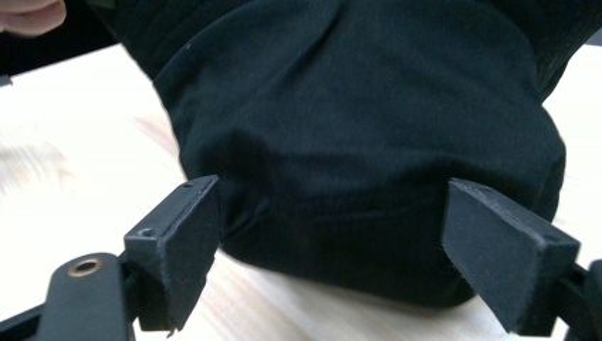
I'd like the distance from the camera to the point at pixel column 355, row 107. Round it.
5 in
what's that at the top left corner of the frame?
It looks like part of a person's hand, with fingertips showing.
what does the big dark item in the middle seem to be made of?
black fabric
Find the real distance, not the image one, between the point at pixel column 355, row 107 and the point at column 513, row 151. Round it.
2 in
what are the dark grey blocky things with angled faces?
They're the gripper's two fingers.
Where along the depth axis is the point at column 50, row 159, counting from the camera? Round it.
12 in
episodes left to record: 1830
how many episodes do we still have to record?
There are 1830 episodes left to record.
